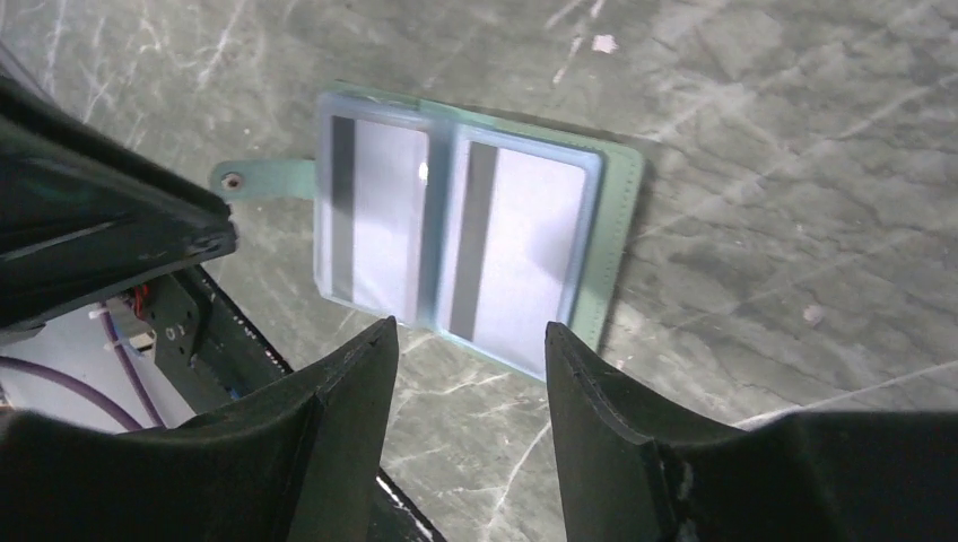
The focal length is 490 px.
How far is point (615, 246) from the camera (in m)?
0.183
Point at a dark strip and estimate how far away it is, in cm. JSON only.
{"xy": [484, 153], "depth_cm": 19.0}
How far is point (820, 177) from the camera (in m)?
0.144
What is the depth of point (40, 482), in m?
0.035
